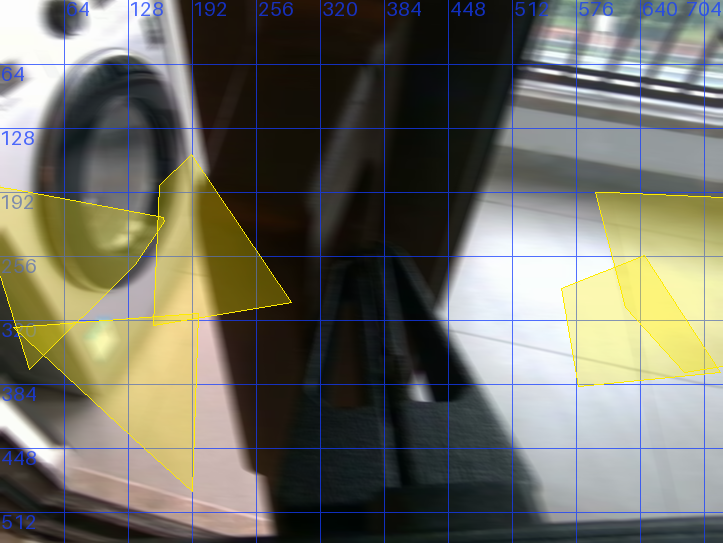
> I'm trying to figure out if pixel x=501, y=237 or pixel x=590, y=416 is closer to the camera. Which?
Pixel x=590, y=416.
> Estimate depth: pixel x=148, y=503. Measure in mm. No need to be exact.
997 millimeters.
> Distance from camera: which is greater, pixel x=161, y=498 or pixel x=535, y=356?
Pixel x=535, y=356.
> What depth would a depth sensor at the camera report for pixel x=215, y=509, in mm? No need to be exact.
1004 millimeters.
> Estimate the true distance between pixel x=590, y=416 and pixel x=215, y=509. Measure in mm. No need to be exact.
907 millimeters.
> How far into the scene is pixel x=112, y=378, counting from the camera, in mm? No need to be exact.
1170 millimeters.
